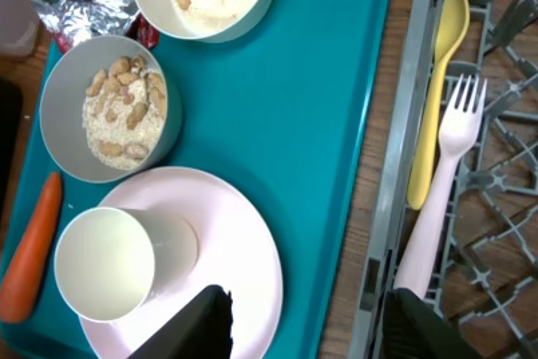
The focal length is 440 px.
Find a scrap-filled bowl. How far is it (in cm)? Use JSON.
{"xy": [135, 91], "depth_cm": 38.1}
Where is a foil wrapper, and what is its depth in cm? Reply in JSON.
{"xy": [90, 11], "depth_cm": 35.9}
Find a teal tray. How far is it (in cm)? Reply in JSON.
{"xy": [275, 86], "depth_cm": 36.3}
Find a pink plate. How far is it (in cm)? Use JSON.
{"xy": [189, 193], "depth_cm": 36.3}
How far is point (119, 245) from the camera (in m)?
0.30
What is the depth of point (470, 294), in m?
0.31
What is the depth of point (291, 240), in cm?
35.0
